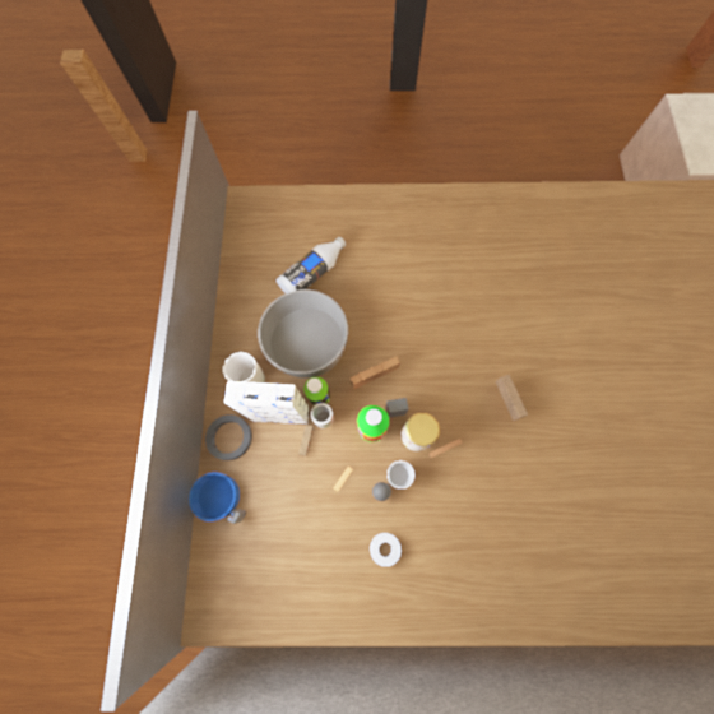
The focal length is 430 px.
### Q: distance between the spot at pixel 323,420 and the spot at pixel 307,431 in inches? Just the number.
2

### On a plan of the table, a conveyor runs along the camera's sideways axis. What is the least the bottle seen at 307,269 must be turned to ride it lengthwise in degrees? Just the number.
44

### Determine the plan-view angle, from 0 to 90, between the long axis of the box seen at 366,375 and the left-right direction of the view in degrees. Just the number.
25

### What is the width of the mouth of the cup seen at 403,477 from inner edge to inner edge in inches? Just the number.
2

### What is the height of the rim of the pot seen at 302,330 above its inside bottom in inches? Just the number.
3

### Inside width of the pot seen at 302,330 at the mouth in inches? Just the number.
8

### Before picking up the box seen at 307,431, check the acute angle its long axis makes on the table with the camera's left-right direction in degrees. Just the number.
79

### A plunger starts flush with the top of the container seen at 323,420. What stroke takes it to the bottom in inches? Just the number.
3

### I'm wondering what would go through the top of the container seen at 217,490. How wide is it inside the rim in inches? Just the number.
4

